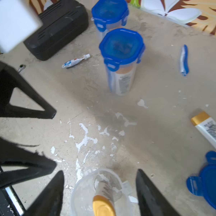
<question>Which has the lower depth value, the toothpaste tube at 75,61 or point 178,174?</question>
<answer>The closer one is point 178,174.</answer>
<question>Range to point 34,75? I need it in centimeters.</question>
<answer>Looks like 41.8cm.</answer>
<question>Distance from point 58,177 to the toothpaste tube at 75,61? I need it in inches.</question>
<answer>About 15.1in.</answer>
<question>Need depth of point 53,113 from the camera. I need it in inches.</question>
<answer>That's 6.9in.</answer>
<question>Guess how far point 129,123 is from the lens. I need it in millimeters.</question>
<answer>The camera is 335mm from point 129,123.</answer>
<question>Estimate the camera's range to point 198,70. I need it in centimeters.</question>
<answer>38.0cm from the camera.</answer>
